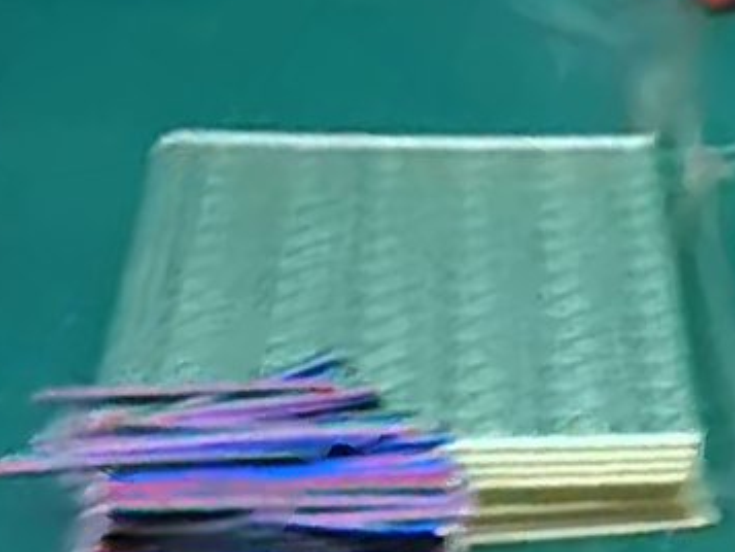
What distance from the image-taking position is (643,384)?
1.494 ft

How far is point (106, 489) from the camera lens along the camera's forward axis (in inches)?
14.62

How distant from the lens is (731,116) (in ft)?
2.006

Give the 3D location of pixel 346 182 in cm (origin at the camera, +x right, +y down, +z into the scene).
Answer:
(-0.7, -3.7, 54.3)

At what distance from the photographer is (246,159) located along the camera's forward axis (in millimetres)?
554

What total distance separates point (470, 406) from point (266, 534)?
0.323ft

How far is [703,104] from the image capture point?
2.042 feet

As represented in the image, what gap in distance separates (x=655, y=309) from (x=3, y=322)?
239 mm

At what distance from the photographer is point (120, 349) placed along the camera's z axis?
0.483 m

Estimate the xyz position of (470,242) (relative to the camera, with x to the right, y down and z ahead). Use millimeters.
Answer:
(39, -13, 510)

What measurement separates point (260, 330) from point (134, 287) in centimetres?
5.2

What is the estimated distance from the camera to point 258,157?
1.826 feet

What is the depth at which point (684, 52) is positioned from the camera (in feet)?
2.148

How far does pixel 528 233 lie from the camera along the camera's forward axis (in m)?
0.512

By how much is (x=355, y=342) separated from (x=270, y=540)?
110 mm

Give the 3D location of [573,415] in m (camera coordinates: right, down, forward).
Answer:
(0.068, 0.046, 0.447)

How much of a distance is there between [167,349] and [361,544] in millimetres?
127
